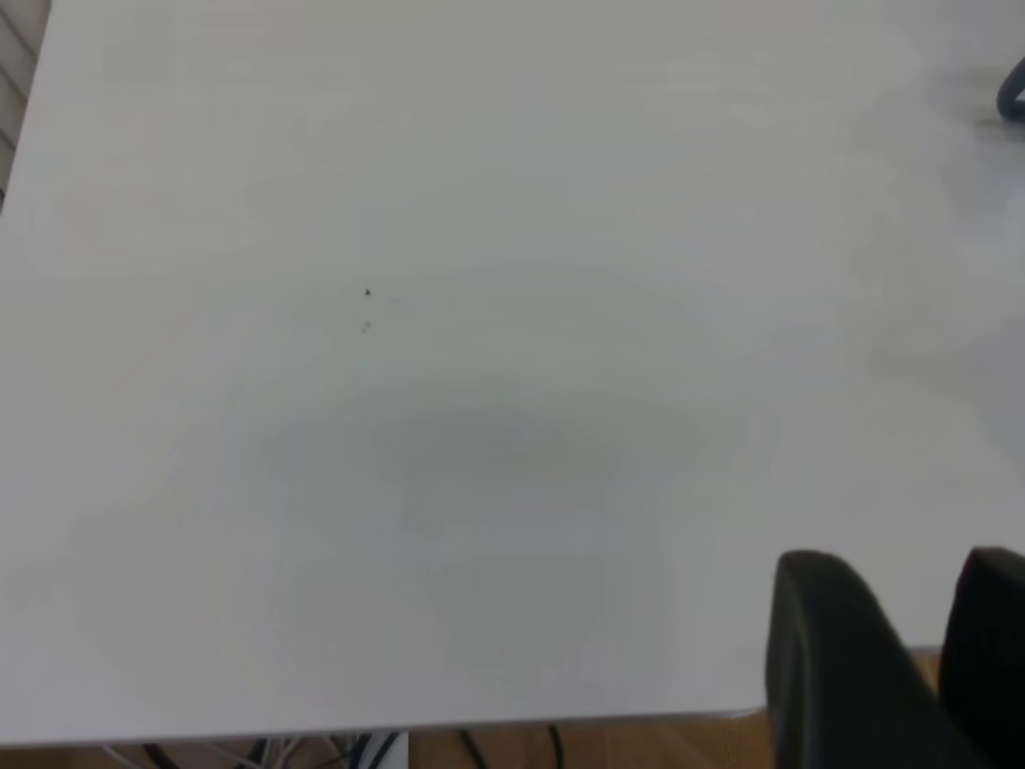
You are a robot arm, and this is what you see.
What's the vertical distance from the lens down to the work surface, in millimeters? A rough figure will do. About 459 mm
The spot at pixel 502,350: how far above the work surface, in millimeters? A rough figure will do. About 0 mm
